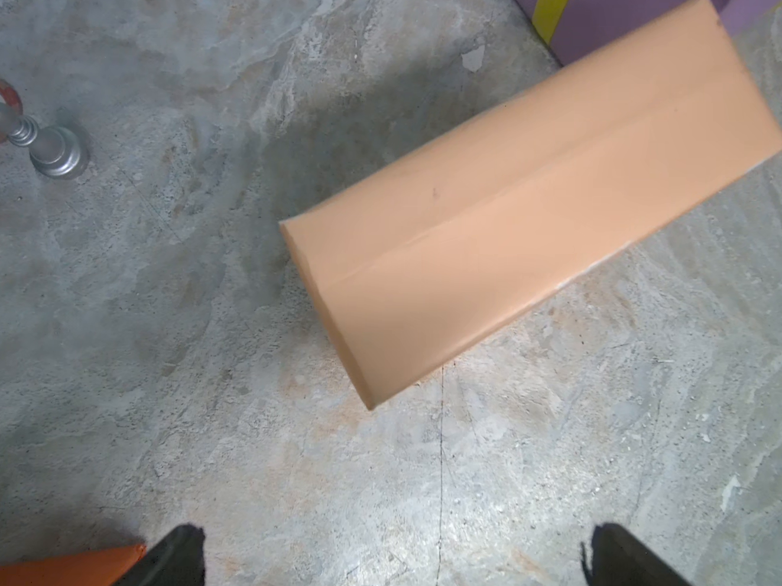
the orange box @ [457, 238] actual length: 164 mm
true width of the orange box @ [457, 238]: 58 mm
